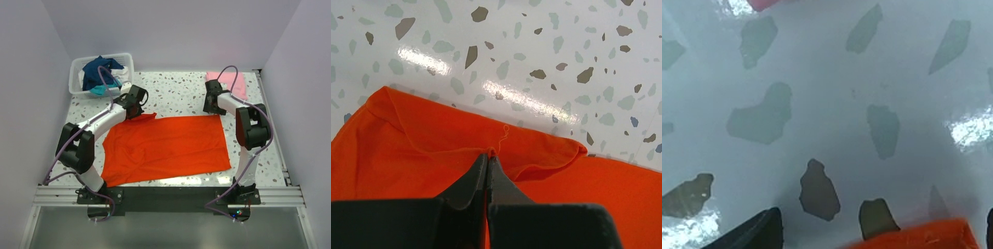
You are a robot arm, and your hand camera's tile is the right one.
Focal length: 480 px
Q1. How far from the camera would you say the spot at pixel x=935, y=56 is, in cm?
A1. 14.2 cm.

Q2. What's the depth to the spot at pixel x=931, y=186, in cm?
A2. 15.2 cm.

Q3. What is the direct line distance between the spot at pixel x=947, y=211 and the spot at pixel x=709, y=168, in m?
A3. 0.077 m.

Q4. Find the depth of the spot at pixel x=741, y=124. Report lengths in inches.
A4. 5.7 in.

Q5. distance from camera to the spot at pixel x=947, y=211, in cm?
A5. 15.4 cm.

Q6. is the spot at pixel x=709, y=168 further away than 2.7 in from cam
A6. Yep.

